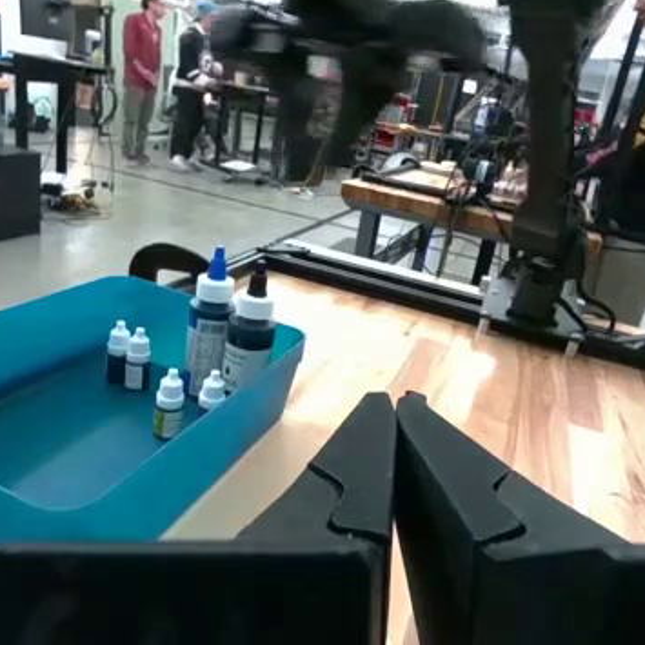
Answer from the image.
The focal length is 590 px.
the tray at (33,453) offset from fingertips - Left by 207 mm, down by 146 mm, forward by 219 mm.
